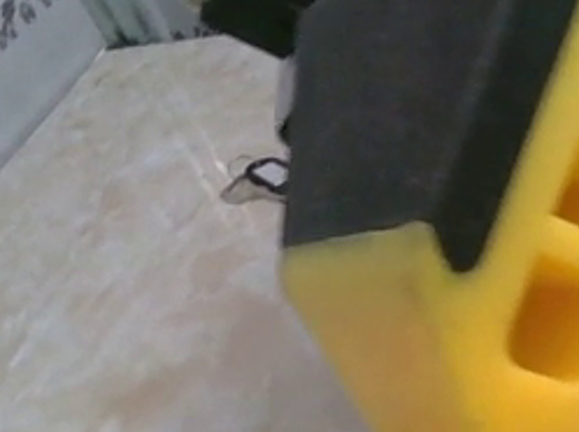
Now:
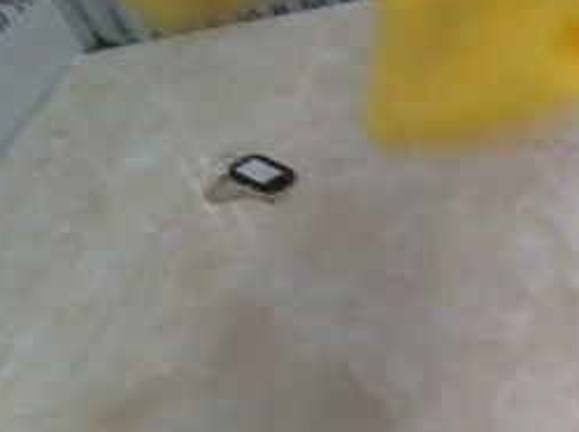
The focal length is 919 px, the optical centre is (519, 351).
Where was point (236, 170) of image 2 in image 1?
[252, 172]
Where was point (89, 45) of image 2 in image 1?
[112, 41]
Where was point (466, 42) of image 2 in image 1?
moved
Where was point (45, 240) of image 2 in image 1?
[63, 229]
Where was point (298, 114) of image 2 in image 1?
hidden
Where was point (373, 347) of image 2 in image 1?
hidden
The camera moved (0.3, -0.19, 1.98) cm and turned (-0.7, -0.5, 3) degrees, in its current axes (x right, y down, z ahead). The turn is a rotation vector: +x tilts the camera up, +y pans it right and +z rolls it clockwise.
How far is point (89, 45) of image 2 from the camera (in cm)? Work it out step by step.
Same point in image 1: (112, 41)
Lens distortion: small
With the camera's turn undone = (112, 41) rotated by (0.7, 0.5, -3) degrees = (104, 51)
Parallax in x = 104 − 89 = 15 px
Pixels from centre = 104 − 519 = -415 px
Depth = (focal length × move right − pixels from centre × move ahead) / parallax = (919 × 0.3 − (-415) × 1.98) / 15 = (275.7 − (-821.7)) / 15 = 1097.4 / 15 = 73.2 cm
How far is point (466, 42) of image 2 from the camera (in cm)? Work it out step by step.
Same point in image 1: it moved, so can't triangulate
Depth ≈ 7.3 cm
